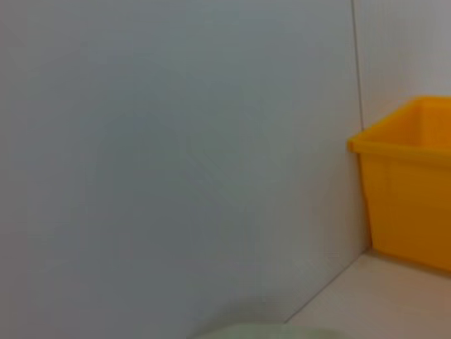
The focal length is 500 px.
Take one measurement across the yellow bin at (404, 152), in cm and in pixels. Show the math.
True size ≈ 14.2 cm
Opposite edges: (399, 108), (399, 257)
Apparent size = 257 - 108 = 149 px
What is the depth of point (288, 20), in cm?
37.9
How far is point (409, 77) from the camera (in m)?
0.520
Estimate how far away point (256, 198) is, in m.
0.377
